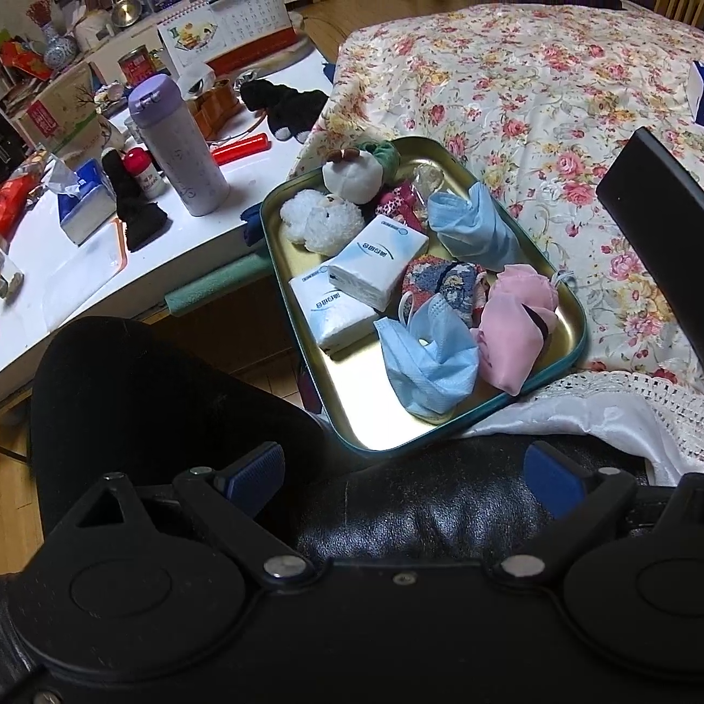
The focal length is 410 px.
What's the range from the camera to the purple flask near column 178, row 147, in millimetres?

About 345 millimetres.

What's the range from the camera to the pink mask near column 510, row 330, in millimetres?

About 242 millimetres.

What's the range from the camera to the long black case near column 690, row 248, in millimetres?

About 209 millimetres.

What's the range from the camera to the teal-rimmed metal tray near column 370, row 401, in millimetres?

About 297 millimetres.

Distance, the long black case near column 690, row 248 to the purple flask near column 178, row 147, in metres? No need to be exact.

About 0.48 metres.

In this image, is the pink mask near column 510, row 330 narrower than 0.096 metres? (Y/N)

Y.

